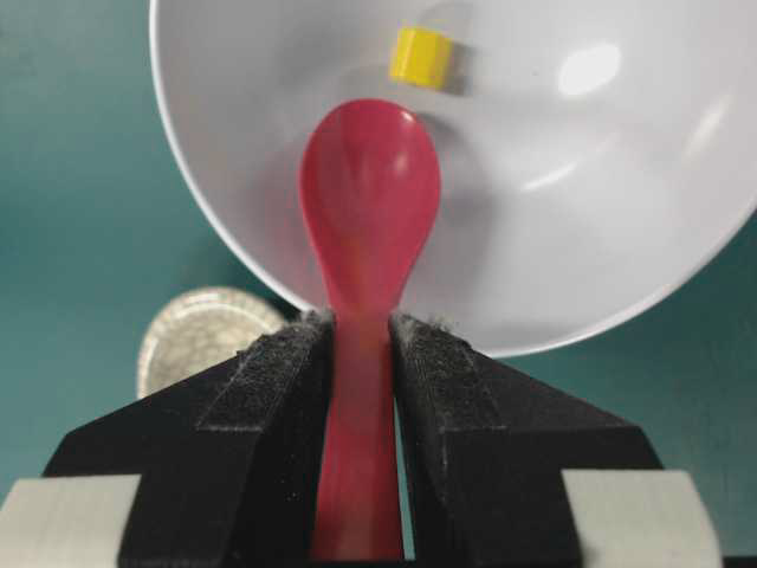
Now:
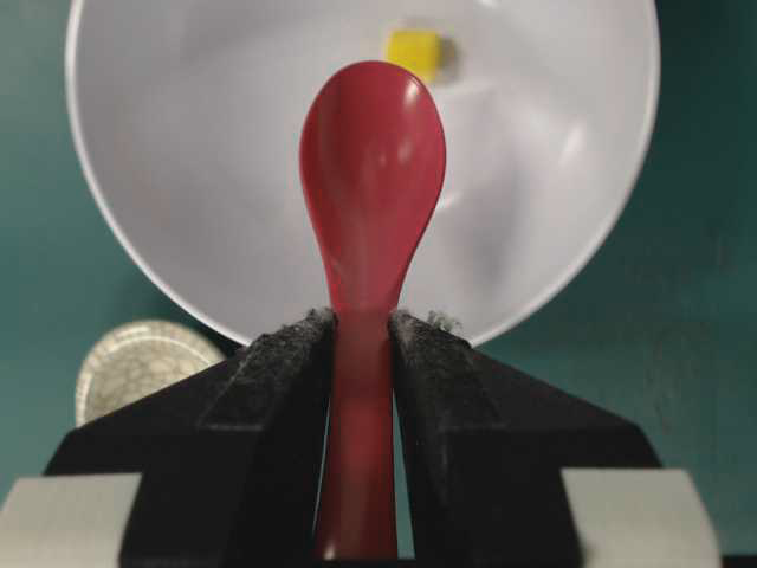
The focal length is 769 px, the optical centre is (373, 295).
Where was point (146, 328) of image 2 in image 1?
[215, 295]
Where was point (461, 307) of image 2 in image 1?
[569, 299]
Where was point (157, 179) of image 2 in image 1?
[239, 131]
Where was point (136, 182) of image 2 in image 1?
[216, 133]
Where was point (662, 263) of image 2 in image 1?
out of view
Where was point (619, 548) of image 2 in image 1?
on the gripper
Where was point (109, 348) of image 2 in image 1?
[176, 314]
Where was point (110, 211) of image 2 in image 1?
[185, 162]
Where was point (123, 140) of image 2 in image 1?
[205, 85]
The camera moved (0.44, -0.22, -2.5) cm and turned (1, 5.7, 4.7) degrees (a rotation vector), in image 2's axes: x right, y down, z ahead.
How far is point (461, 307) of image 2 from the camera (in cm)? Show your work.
Match in image 1: (569, 299)
Lens distortion: small
With the camera's turn undone = (569, 299) rotated by (-1, -5.7, -4.7) degrees = (490, 300)
Parallax in x = 490 - 461 = 29 px
Pixels from centre = 490 - 373 = 117 px
Depth = (focal length * move right - pixels from centre * move ahead) / parallax = (769 * 0.44 - 117 * (-2.5)) / 29 = (338.36 - (-292.5)) / 29 = 630.86 / 29 = 21.8 cm
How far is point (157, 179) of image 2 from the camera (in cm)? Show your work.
Match in image 1: (239, 131)
Lens distortion: small
With the camera's turn undone = (239, 131) rotated by (-1, -5.7, -4.7) degrees = (146, 156)
Parallax in y = 156 - 179 = -23 px
Pixels from centre = 156 - 295 = -139 px
Depth = (focal length * move down - pixels from centre * move ahead) / parallax = (769 * (-0.22) - (-139) * (-2.5)) / (-23) = (-169.18 - 347.5) / (-23) = -516.68 / (-23) = 22.5 cm
